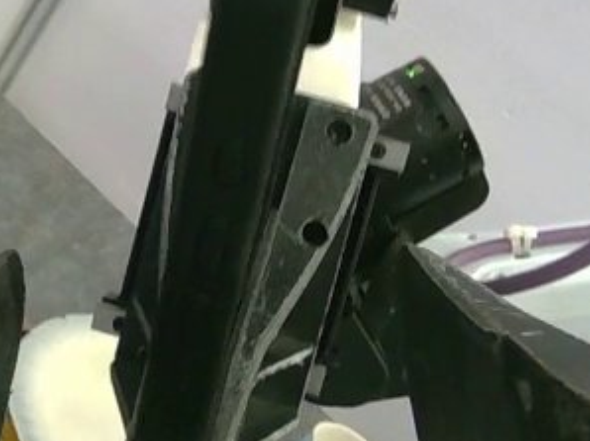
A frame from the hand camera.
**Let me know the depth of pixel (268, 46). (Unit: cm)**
Somewhere near 9.6 cm.

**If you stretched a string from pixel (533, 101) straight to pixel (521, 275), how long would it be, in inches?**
About 18.4 in, straight-line.

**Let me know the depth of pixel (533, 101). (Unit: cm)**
Roughly 79.7 cm.

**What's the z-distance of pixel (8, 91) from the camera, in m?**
Approximately 1.002 m.

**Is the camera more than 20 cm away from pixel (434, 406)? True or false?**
false

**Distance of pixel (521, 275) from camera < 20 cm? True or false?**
false

